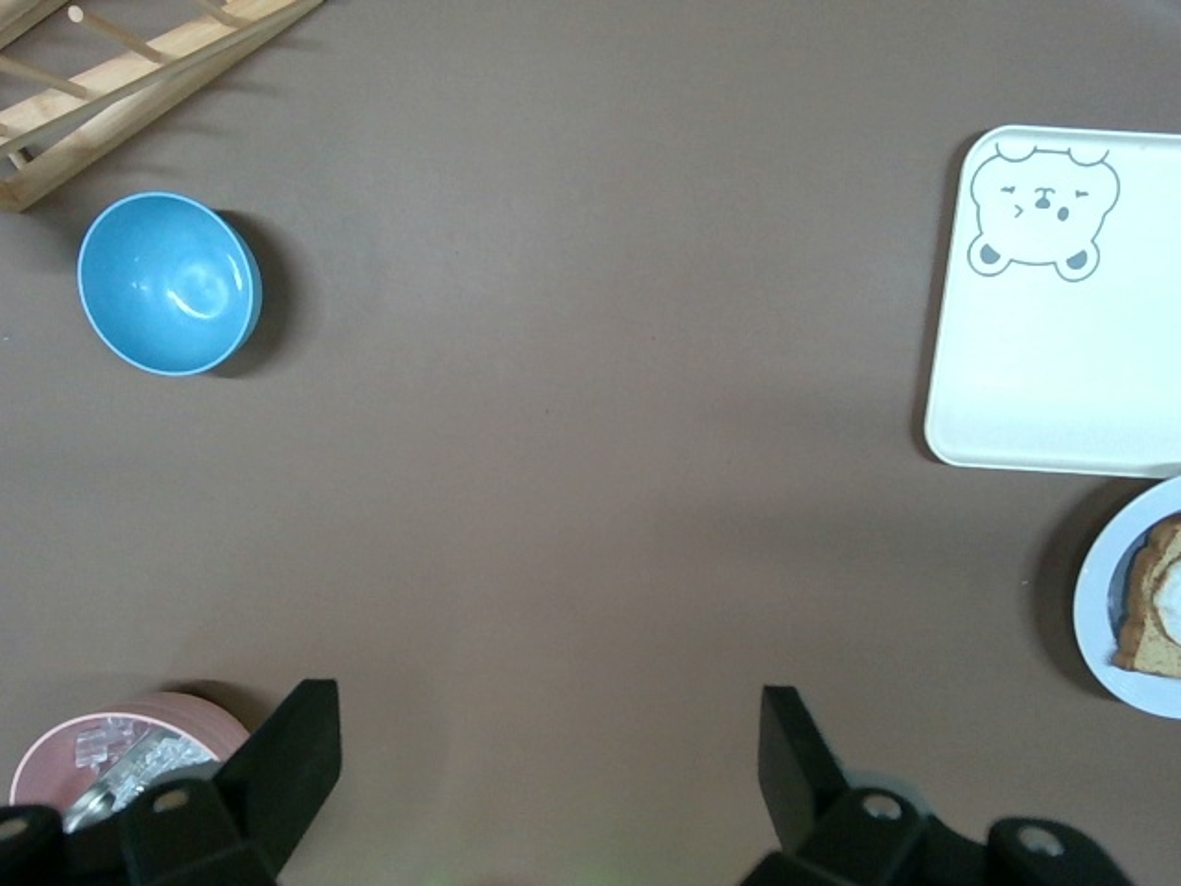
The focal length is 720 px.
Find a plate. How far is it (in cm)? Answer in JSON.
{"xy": [1056, 370], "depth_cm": 58.2}
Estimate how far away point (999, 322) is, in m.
0.58
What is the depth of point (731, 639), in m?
0.63
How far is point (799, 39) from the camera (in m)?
0.54
